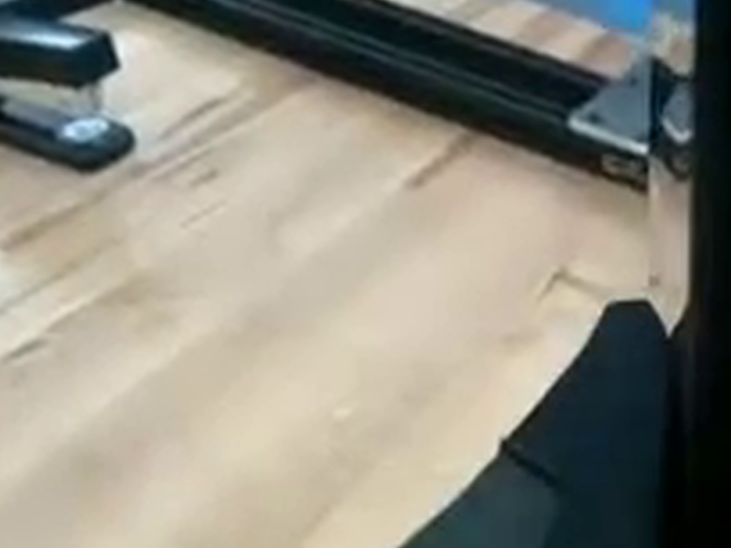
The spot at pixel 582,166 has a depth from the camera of 57.7 cm.
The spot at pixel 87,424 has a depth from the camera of 41.3 cm.
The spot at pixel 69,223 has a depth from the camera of 50.7 cm.
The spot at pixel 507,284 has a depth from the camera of 49.3 cm.
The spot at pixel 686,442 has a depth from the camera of 7.0 cm.
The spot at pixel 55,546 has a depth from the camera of 36.9 cm.
